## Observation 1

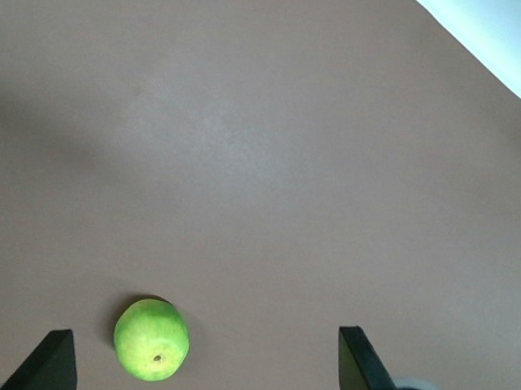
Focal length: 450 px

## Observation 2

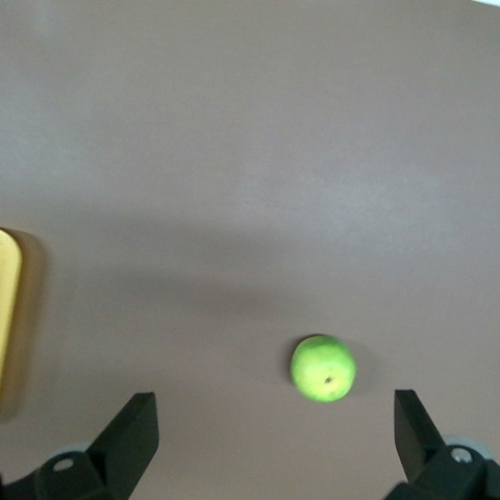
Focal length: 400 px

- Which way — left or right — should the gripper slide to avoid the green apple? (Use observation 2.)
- Left
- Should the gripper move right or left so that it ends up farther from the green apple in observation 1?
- Right
